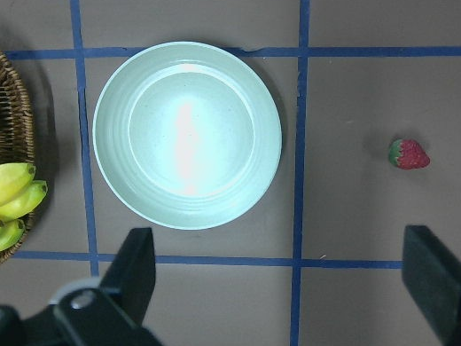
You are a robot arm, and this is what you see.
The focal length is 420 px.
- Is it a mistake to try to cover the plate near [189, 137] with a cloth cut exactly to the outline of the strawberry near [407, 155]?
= yes
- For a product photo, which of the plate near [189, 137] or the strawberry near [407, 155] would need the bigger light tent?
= the plate
